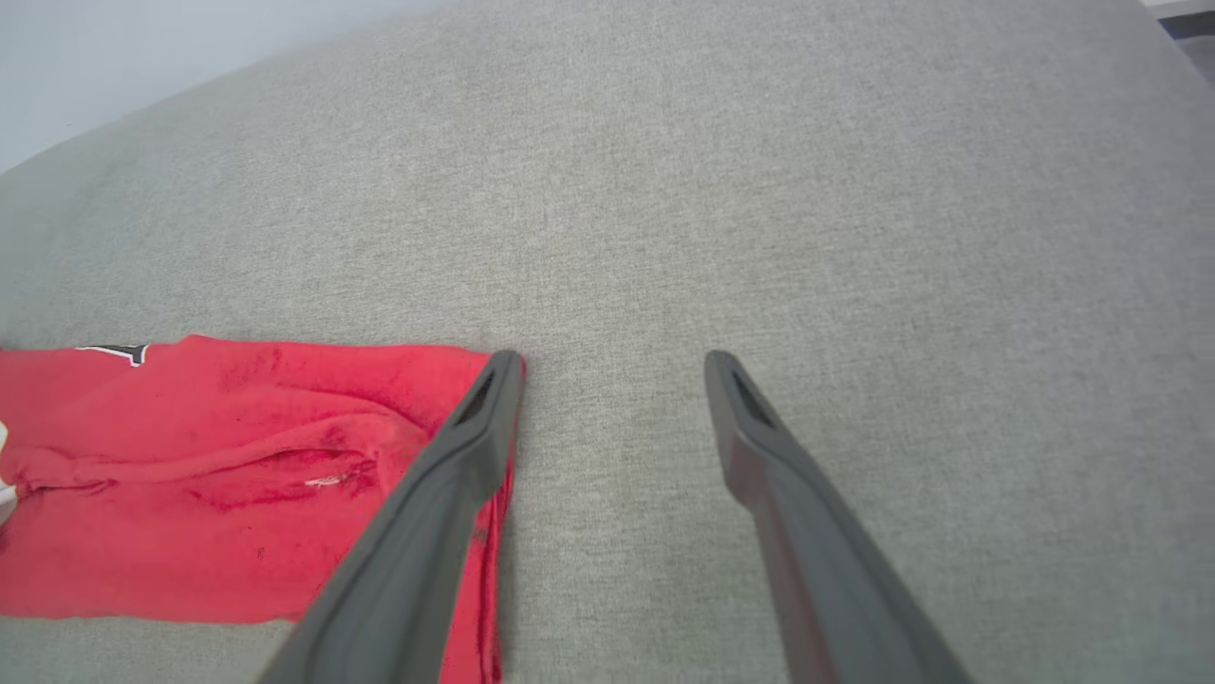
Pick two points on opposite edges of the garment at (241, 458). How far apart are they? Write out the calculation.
True size ≈ 12.7 cm
Opposite edges: (237, 622), (244, 343)
Size in pixels = √((244 − 237)² + (622 − 343)²) = 279 px
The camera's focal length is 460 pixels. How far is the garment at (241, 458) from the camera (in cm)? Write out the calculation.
Distance from the camera = focal length × true size / size in pixels = 460 × 12.7 / 279 = 20.9 cm
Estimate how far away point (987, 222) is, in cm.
18.7
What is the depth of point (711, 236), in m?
0.208
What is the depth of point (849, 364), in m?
0.179
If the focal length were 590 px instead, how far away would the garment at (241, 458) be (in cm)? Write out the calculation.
Distance from the camera = focal length × true size / size in pixels = 590 × 12.7 / 279 = 26.9 cm
